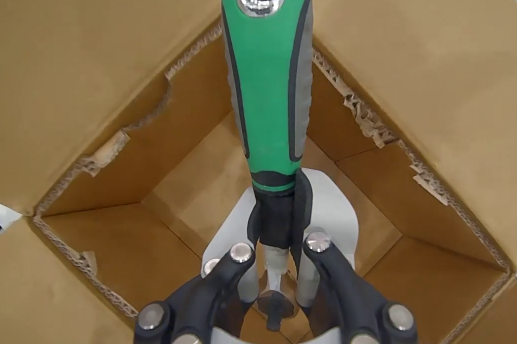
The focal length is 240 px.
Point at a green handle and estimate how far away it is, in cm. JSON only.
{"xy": [266, 26], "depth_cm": 6.4}
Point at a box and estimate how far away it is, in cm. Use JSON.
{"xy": [464, 150], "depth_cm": 16.6}
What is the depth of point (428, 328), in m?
0.210
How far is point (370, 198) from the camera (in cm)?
32.6
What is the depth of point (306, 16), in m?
0.067
